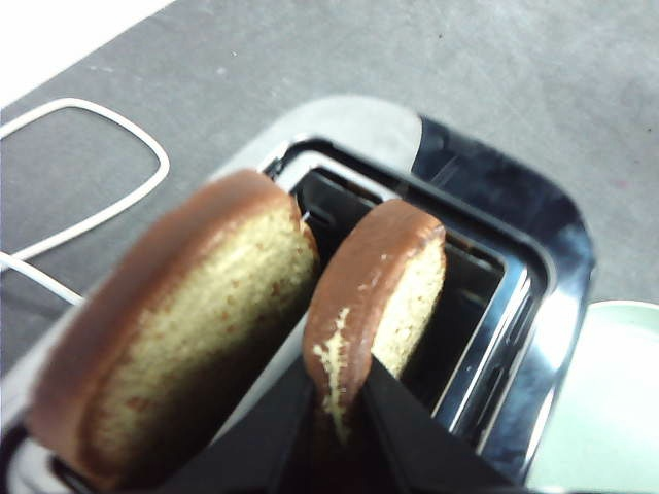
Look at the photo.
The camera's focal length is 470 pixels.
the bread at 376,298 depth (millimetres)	110
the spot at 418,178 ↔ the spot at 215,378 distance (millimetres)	112
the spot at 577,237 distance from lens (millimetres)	186
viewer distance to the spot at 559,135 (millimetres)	481
